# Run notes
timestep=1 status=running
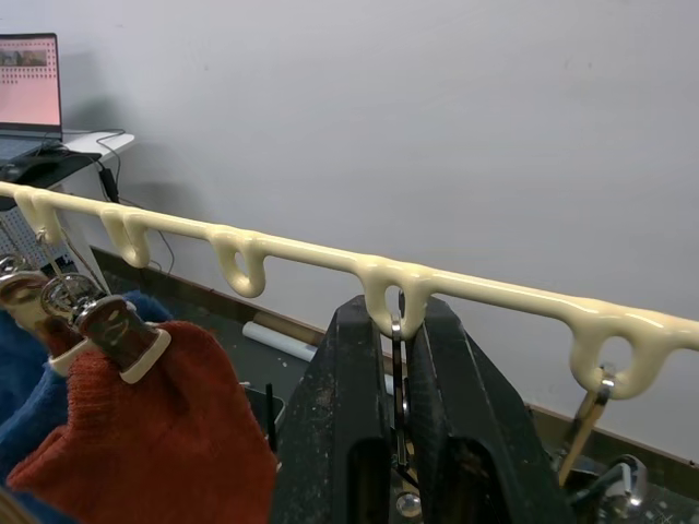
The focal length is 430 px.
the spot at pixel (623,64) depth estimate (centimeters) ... 53.7
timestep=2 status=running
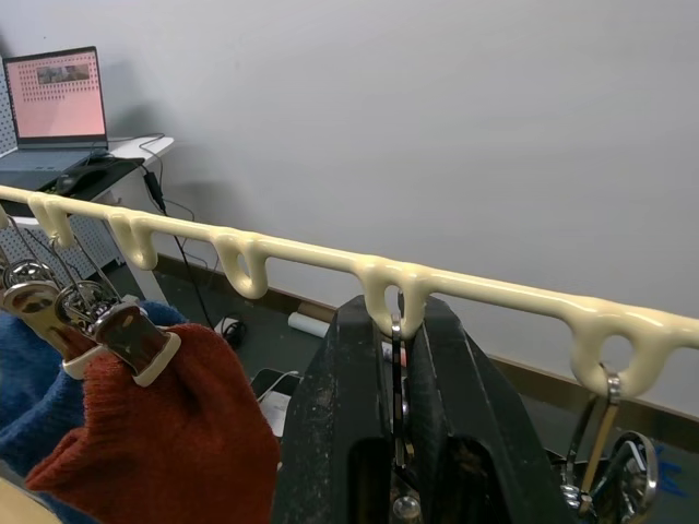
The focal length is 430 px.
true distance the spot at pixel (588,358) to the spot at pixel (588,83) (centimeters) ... 63.8
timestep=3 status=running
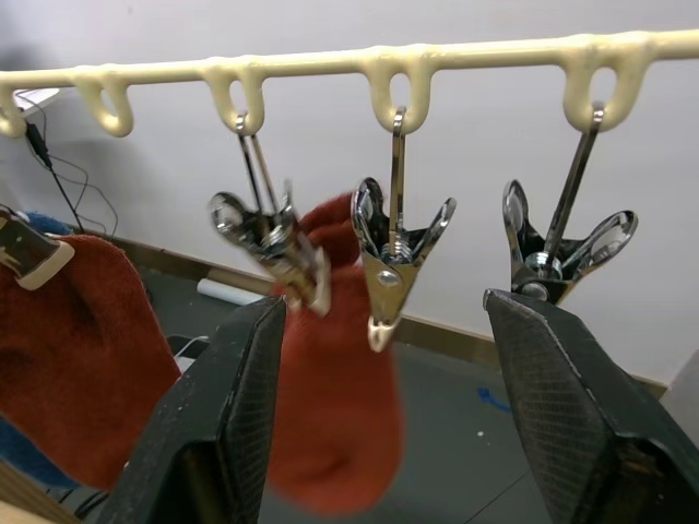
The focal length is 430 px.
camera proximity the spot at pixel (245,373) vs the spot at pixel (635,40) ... spot at pixel (245,373)
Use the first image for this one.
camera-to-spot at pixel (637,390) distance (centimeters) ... 7.7
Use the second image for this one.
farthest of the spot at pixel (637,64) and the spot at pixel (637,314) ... spot at pixel (637,64)
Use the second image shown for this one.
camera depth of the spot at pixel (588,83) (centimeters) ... 57.8
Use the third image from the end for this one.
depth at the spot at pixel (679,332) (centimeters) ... 7.1
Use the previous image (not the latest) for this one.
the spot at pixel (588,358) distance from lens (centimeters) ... 7.5
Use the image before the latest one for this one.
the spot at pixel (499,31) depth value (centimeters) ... 59.5
